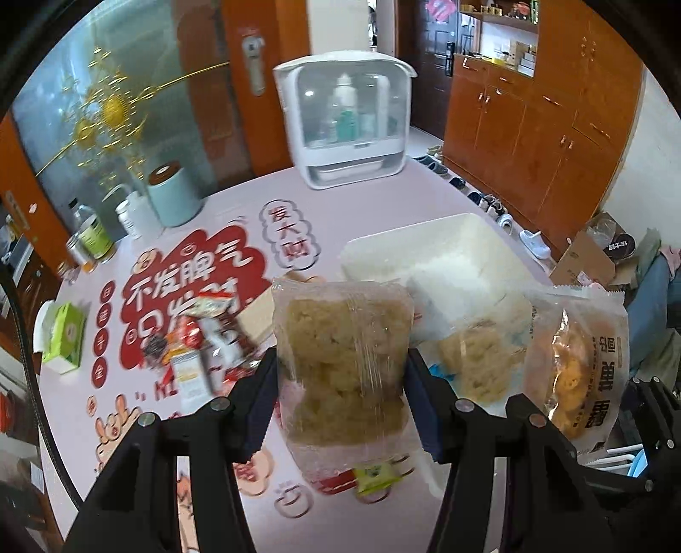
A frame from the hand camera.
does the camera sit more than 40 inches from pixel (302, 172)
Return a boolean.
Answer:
False
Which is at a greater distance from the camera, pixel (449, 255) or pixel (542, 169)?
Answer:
Pixel (542, 169).
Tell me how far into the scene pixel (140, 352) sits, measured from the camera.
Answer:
13.3 inches.
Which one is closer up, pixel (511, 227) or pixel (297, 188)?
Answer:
Pixel (297, 188).
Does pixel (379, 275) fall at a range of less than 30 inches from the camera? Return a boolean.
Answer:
True
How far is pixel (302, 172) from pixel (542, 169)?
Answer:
63.3 inches.
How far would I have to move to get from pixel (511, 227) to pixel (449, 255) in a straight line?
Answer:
57.9 inches.
